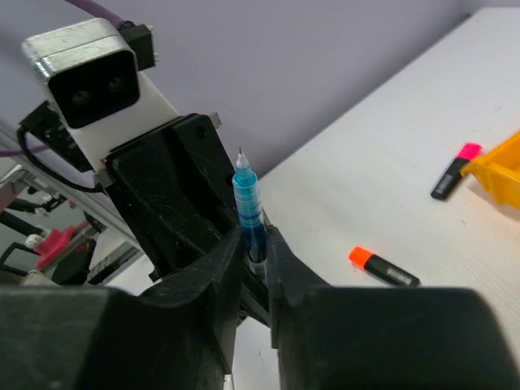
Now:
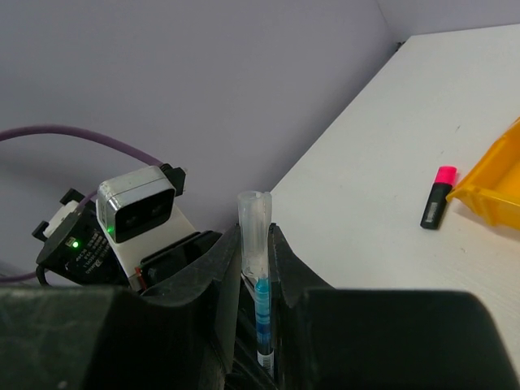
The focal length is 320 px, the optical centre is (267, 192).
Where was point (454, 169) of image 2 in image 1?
[479, 147]
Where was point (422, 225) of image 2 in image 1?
[431, 194]
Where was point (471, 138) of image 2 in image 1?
[508, 120]
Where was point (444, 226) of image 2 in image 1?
[452, 198]
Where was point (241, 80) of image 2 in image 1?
[292, 31]
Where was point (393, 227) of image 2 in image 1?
[405, 193]
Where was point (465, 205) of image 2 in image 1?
[477, 182]
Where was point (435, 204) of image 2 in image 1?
[450, 177]
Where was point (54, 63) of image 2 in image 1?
out of view
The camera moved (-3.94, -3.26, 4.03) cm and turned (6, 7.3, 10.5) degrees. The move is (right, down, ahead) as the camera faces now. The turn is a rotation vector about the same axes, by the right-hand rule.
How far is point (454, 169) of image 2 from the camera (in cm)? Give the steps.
Same point in image 1: (479, 147)
Lens distortion: small
Without the rotation = (479, 147) rotated by (-6, -7.3, -10.5) degrees = (415, 151)
Parallax in x = 415 − 454 = -39 px
Pixels from centre = 415 − 267 = 148 px
Depth = (focal length × move right − pixels from centre × move ahead) ÷ parallax = (320 × (-3.94) − 148 × 4.03) ÷ (-39) = (-1260.8 − 596.44) ÷ (-39) = -1857.24 ÷ (-39) = 47.6 cm
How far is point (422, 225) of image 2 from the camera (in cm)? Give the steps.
Same point in image 1: (431, 194)
Lens distortion: small
Without the rotation = (431, 194) rotated by (-6, -7.3, -10.5) degrees = (384, 202)
Parallax in x = 384 − 422 = -38 px
Pixels from centre = 384 − 267 = 117 px
Depth = (focal length × move right − pixels from centre × move ahead) ÷ parallax = (320 × (-3.94) − 117 × 4.03) ÷ (-38) = (-1260.8 − 471.51) ÷ (-38) = -1732.31 ÷ (-38) = 45.6 cm
